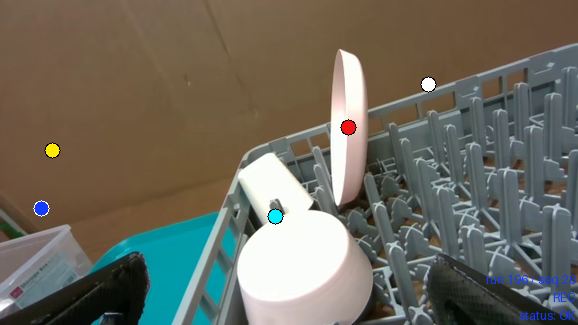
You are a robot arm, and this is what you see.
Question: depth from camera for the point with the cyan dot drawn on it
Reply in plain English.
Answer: Measured from the camera, the point with the cyan dot drawn on it is 33.6 cm away.

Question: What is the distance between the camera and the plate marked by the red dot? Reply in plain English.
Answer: The image puts the plate marked by the red dot at a depth of 27.1 cm.

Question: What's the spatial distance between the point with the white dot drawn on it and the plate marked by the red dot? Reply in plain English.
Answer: A string stretched from the point with the white dot drawn on it to the plate marked by the red dot would measure 36.7 cm.

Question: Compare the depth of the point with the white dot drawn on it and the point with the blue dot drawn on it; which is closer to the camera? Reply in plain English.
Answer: In the comparison between the point with the white dot drawn on it and the point with the blue dot drawn on it, the closer to the camera is the point with the white dot drawn on it.

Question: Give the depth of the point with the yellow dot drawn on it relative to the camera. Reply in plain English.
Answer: The image puts the point with the yellow dot drawn on it at a depth of 70.2 cm.

